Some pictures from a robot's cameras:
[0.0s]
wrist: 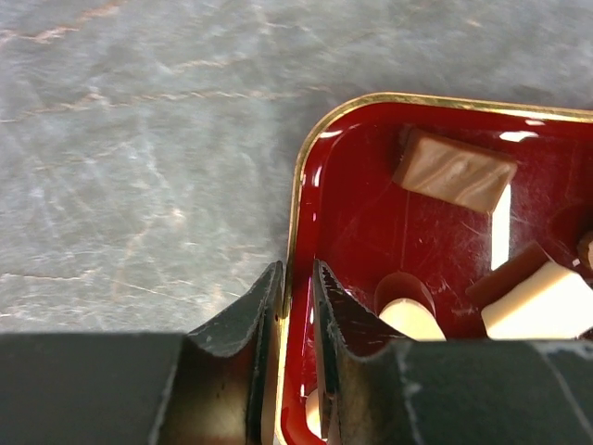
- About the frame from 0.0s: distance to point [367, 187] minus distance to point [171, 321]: -0.04 meters
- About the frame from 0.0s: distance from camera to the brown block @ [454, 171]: 0.12 meters
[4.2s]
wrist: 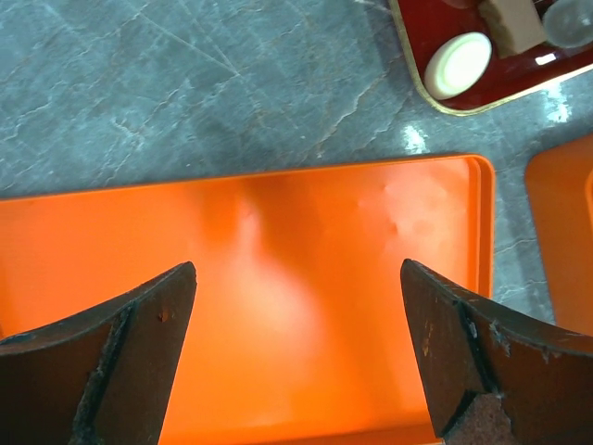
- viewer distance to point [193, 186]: 0.22 meters
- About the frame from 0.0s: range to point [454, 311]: 0.15 meters
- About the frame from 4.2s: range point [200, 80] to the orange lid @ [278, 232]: 0.10 meters
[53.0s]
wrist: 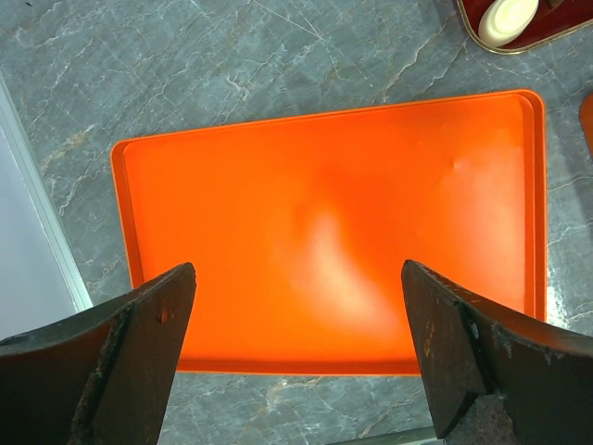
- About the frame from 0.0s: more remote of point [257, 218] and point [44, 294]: Point [44, 294]
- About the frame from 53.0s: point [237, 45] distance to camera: 0.28 meters
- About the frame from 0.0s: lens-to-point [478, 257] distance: 0.14 meters
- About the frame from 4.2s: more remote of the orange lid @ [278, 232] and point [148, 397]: The orange lid @ [278, 232]
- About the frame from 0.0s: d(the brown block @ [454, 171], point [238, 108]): 0.08 meters
